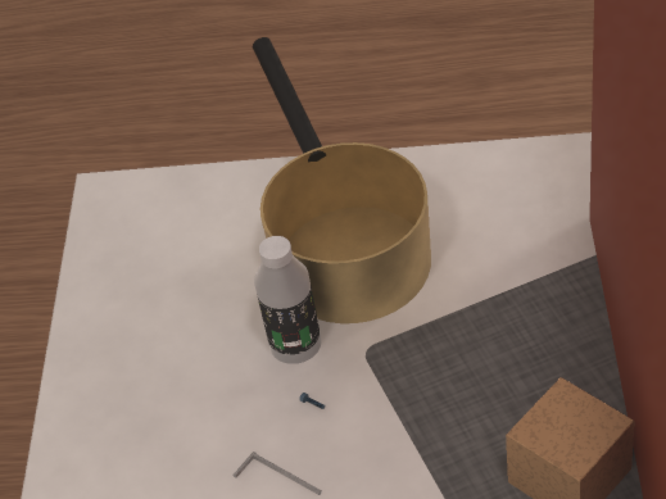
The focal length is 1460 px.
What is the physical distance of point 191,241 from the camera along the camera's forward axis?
1591 mm

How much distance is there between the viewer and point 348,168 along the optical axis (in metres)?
1.55

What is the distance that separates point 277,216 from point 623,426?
451 mm

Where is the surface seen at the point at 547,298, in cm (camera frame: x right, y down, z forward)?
(21.8, 5.0, 147.7)

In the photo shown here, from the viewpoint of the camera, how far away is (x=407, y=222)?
156.7cm

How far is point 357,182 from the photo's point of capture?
1565mm

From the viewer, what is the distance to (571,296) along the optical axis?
1475 mm

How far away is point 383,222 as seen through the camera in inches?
61.87

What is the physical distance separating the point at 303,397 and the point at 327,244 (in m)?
0.21

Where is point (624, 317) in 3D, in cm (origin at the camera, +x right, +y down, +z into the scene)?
(26.5, 6.2, 132.3)

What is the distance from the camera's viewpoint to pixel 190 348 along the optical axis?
1489 mm

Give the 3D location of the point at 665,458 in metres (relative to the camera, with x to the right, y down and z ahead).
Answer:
(0.262, 0.165, 1.143)

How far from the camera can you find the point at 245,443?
140.0 centimetres

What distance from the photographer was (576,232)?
153.4 centimetres
